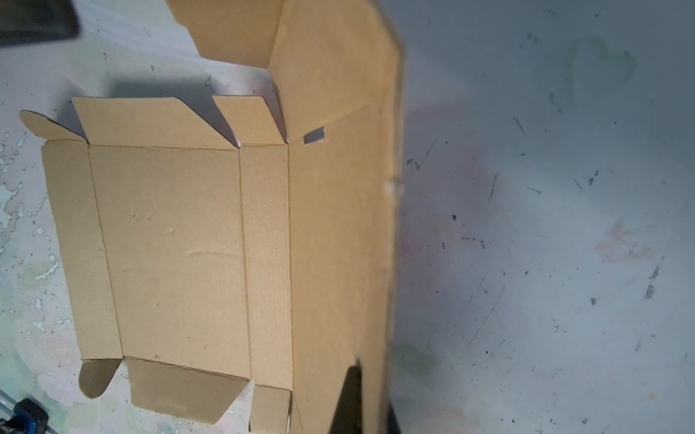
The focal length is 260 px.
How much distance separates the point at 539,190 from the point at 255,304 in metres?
0.226

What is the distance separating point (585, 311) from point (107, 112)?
36.1 centimetres

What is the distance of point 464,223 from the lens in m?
0.177

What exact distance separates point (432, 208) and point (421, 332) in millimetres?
91

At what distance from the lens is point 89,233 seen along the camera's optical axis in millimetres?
229

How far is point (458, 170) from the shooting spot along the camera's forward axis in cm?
17.4

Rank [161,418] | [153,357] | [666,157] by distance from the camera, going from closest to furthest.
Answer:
[666,157], [153,357], [161,418]

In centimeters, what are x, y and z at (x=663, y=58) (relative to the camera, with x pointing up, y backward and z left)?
(8.5, -14.3, -18.0)

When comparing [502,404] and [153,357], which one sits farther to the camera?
[153,357]

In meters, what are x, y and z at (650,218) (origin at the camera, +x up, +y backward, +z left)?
(0.000, -0.153, -0.192)

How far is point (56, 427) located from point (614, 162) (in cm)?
59.5

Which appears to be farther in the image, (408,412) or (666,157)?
(408,412)

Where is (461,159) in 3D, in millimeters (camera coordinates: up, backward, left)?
(36, -173, -78)

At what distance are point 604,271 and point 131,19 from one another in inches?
14.82

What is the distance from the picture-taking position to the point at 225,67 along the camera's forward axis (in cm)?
19.8

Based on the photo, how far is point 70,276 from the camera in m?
0.239

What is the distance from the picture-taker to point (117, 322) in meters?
0.240

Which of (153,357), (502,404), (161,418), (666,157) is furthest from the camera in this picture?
(161,418)

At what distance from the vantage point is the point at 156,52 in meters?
0.208

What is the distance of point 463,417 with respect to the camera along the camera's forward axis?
0.649 feet

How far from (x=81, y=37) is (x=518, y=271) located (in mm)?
369

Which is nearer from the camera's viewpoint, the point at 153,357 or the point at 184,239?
the point at 184,239

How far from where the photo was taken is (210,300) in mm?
224
